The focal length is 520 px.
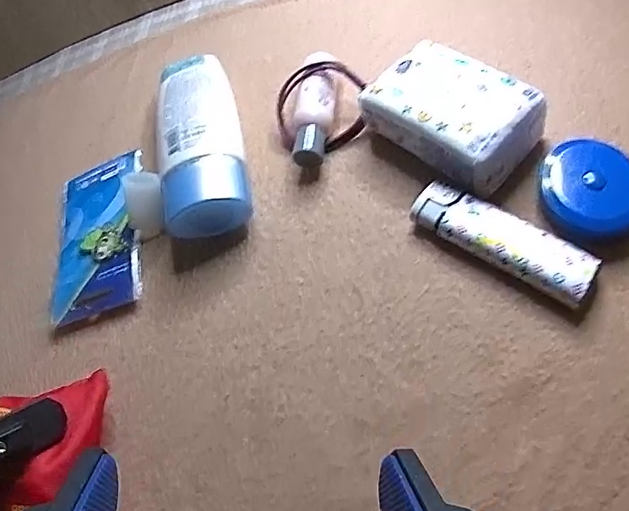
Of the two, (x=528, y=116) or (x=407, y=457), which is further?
(x=528, y=116)

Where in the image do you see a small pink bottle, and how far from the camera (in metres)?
(316,110), 0.259 metres

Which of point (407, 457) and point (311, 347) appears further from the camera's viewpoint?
point (311, 347)

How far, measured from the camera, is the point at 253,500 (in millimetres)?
189

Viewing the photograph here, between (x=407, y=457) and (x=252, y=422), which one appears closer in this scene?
(x=407, y=457)

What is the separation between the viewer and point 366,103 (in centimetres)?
24.1

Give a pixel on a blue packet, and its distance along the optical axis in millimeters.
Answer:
[96,241], 277 millimeters

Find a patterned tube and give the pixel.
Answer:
(506,245)

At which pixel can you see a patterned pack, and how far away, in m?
(455,114), 0.218 m

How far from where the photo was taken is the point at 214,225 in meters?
0.249

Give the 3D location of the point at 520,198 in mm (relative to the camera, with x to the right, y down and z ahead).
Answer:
(92, -27, 221)

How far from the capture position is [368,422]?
19.3 cm

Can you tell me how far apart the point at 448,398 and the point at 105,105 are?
0.317 m

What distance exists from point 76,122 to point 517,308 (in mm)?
332

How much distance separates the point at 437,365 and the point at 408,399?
0.69 inches

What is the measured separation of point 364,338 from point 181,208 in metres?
0.103

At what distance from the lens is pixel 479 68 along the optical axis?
228 millimetres

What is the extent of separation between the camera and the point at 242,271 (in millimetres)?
245

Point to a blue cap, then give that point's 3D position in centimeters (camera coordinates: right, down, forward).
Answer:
(207,199), at (-4.9, -2.6, 23.7)

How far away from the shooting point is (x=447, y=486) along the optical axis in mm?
172

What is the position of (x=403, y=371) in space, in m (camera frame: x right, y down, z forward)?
(0.035, 0.044, 0.199)

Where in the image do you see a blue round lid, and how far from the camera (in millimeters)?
[592, 190], 198 millimeters

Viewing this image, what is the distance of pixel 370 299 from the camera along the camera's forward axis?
219 millimetres
